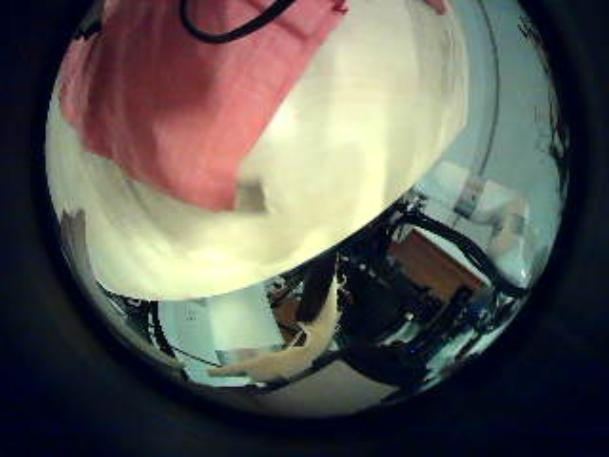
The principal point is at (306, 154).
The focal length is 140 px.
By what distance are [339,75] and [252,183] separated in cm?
8.9

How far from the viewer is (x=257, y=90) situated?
0.062 metres

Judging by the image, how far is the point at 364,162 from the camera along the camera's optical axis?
0.408ft

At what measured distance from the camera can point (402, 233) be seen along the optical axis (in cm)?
94.5

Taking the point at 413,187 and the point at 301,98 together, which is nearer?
the point at 301,98

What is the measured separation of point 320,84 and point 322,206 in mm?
95

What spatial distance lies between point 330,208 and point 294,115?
0.292ft

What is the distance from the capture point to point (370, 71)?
0.309 feet

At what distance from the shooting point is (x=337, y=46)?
7.7cm

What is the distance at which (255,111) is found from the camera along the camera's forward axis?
65mm

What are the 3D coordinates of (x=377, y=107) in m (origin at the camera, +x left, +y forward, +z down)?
(-0.059, 0.110, -0.039)

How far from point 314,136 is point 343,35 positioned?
0.072m

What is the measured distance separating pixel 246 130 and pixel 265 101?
0.055 ft

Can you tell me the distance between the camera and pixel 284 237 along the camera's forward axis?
114 mm

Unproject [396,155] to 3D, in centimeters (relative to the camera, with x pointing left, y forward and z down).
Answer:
(-10.2, 14.7, 0.1)

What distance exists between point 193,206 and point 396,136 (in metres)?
0.185

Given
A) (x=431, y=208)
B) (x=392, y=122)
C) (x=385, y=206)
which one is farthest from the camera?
(x=431, y=208)

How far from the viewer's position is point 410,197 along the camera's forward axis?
1.000 ft

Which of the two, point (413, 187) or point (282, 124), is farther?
point (413, 187)

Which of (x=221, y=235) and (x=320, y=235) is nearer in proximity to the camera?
(x=221, y=235)

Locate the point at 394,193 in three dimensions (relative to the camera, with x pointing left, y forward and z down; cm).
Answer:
(-12.5, 18.0, 5.5)

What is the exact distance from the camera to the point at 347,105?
0.314ft

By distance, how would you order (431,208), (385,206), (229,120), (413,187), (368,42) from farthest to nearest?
(431,208), (413,187), (385,206), (368,42), (229,120)
